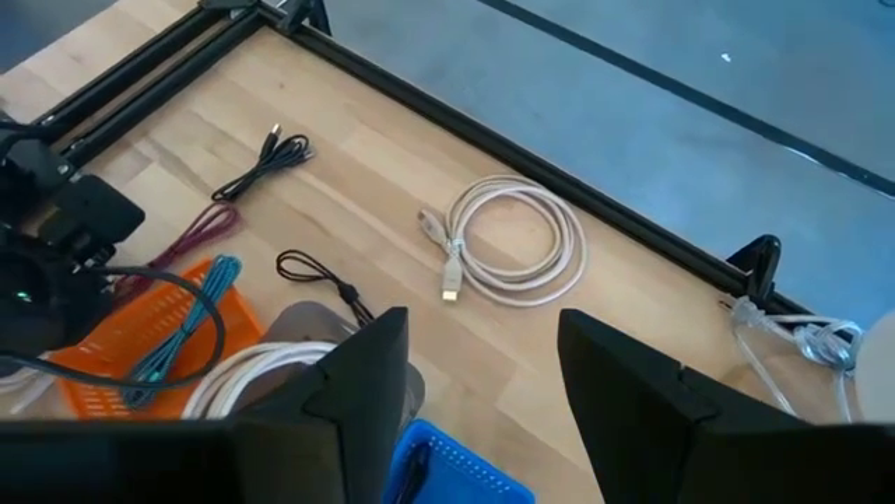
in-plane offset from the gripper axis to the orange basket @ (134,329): left 29.7 centimeters, down 15.9 centimeters
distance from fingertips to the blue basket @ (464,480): 34.8 centimeters
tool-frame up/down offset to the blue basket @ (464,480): down 27.8 centimeters
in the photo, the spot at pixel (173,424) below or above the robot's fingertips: below
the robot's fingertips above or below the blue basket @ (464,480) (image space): above
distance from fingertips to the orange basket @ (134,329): 42.9 centimeters
